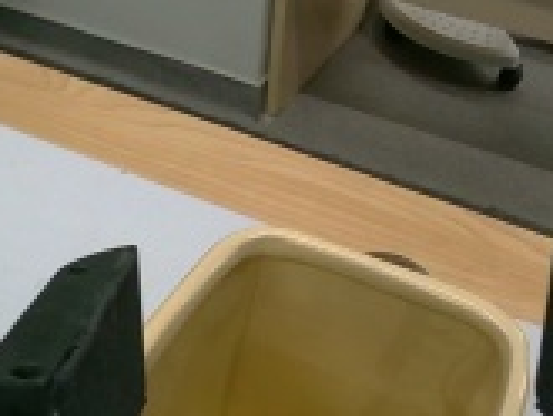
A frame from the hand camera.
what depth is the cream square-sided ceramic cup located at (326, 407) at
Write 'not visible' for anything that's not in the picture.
21.2 cm

